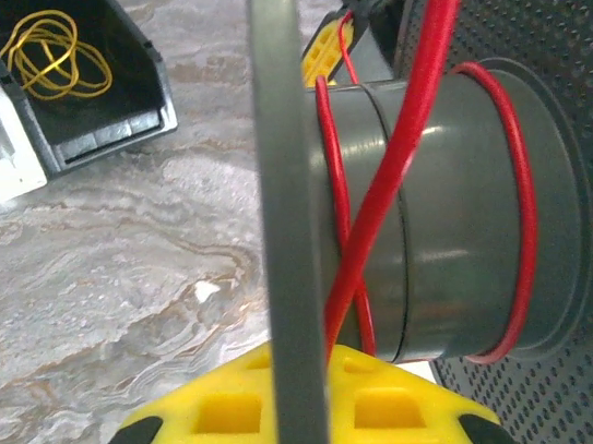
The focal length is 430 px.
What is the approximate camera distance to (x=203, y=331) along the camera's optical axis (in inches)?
14.26

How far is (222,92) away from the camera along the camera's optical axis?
475 mm

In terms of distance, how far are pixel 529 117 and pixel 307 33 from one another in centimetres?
52.5

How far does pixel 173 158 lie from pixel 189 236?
3.24 inches

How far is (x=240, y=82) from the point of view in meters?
0.492

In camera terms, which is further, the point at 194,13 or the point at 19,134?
the point at 194,13

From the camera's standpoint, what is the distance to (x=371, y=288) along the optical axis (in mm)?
101

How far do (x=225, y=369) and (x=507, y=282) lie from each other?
69 millimetres

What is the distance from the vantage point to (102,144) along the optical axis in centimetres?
35.5

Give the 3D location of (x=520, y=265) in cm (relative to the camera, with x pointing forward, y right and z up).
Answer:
(10.0, 5.3, -1.0)

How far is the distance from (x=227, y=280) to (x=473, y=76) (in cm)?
31.0

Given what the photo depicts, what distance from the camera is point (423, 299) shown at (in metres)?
0.102

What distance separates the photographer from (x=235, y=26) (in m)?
0.525

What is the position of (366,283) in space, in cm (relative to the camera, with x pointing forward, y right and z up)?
(10.1, 1.6, -1.4)

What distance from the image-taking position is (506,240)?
10.1cm

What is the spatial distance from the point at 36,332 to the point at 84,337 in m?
0.033

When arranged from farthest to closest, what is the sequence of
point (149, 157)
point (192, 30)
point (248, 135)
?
point (192, 30) > point (248, 135) > point (149, 157)

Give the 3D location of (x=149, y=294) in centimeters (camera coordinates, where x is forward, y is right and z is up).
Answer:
(35.8, -12.2, -5.9)

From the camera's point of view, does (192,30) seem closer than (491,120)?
No

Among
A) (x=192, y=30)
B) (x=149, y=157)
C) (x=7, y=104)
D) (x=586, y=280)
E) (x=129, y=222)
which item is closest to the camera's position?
(x=586, y=280)

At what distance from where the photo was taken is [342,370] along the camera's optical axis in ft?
0.260
